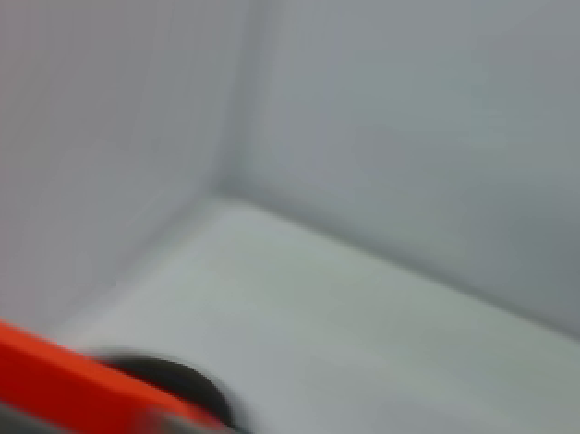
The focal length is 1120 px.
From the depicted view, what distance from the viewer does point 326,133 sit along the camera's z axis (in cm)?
81.7

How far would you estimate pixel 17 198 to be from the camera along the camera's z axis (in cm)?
60.9

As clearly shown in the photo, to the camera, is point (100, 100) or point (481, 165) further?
point (481, 165)

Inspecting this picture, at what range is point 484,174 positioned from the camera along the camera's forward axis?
0.795m

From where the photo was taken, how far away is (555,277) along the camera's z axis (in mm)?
815

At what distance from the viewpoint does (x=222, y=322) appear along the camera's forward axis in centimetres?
71.7

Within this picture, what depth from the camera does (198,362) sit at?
0.675 metres

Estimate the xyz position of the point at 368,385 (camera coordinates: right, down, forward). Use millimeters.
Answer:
(49, 105, 696)

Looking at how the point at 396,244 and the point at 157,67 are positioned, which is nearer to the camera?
the point at 157,67

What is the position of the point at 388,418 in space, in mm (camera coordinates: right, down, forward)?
(60, 122, 674)

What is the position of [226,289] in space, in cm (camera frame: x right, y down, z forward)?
(-4.3, 4.8, 75.3)

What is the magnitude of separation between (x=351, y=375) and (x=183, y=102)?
219mm

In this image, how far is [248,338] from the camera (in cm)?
70.8

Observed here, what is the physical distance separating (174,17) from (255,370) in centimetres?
22.3

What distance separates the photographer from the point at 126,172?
2.383ft

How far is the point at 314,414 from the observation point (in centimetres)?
65.7

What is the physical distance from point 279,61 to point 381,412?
0.266 m

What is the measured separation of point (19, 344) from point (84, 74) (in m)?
0.309

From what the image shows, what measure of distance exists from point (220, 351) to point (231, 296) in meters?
0.064

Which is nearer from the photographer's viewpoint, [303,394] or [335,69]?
[303,394]

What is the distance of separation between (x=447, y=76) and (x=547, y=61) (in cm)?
6.8
